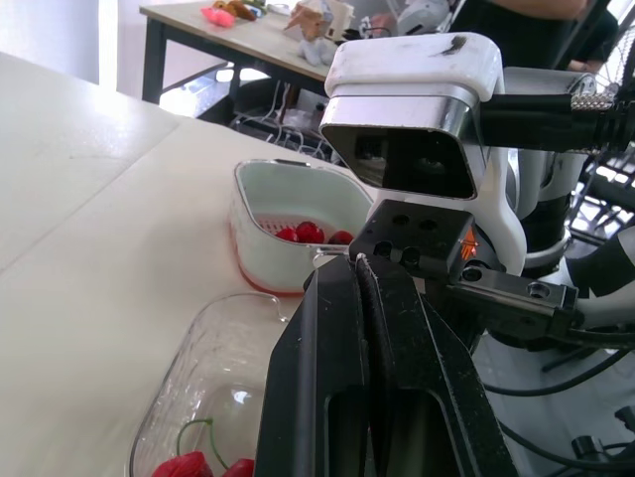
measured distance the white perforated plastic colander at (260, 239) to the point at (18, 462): 8.2 in.
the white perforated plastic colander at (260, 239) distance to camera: 13.3 in.
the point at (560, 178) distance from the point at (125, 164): 18.0 in.
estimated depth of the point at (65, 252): 13.4 in.
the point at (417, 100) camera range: 3.6 in.
